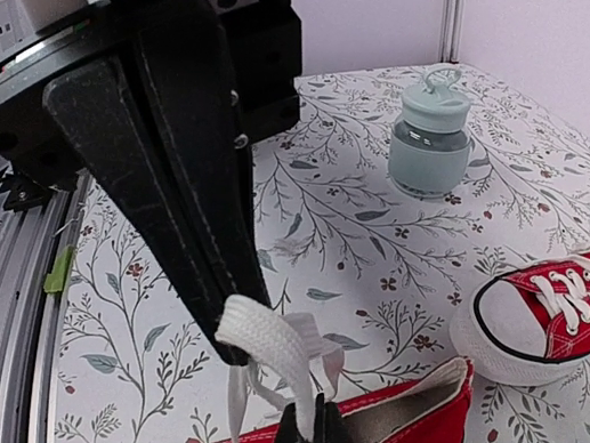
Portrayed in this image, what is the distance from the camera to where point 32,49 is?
8.4 centimetres

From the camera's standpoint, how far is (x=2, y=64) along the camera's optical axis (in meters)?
0.08

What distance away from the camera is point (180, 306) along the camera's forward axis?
29.0cm

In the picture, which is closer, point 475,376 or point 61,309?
point 475,376

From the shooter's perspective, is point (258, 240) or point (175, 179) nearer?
point (175, 179)

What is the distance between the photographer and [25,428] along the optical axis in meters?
0.22

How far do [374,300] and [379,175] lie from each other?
0.17m

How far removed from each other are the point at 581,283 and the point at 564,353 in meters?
0.06

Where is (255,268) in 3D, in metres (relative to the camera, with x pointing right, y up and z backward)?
(-0.008, -0.010, -0.082)

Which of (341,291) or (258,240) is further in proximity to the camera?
(258,240)

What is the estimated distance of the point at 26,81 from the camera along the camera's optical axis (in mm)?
78

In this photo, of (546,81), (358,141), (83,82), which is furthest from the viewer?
(546,81)

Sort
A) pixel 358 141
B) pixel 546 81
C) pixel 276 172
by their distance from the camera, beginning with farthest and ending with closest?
pixel 546 81, pixel 358 141, pixel 276 172

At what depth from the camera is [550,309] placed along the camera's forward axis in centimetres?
21.7

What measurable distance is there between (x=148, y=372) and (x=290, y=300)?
0.12m

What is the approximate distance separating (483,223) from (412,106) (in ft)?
0.43

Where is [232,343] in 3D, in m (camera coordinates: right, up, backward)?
(-0.012, -0.024, -0.074)

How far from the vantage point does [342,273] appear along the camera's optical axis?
308 millimetres

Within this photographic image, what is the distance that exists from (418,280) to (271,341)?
0.25 m

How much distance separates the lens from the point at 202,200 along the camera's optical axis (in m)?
0.08

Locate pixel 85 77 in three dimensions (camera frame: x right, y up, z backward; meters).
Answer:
(-0.050, 0.034, -0.078)

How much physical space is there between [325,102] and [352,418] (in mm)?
486

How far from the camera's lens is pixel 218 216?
0.08 m
